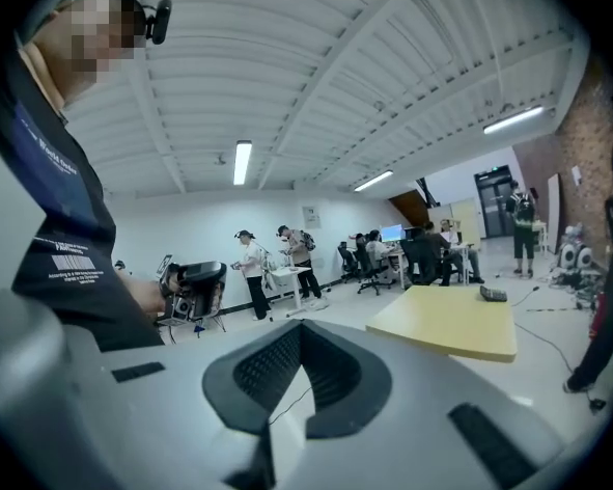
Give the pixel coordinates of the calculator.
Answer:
[493, 294]

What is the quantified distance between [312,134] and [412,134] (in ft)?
6.35

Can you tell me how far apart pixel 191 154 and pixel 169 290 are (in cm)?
282.4

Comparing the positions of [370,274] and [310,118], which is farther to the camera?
[370,274]

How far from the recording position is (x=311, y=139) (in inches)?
94.29

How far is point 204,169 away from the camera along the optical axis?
2.50 meters

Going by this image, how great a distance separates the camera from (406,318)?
0.61m

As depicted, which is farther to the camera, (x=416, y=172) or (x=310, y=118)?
(x=416, y=172)

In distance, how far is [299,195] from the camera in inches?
152.91

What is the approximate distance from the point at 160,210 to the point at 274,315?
3.21 m

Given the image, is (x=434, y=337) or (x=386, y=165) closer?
(x=434, y=337)

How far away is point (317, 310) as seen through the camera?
8.430ft

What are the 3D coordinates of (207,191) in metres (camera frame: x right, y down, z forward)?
(-2.168, -1.193, 3.035)

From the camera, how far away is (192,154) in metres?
1.98

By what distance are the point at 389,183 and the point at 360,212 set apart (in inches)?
49.70

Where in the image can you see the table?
[450,326]

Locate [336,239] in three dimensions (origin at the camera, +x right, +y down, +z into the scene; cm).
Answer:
(82.5, -15.8, 428.1)

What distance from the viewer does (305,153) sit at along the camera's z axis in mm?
2780

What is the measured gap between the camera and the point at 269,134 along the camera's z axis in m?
2.06
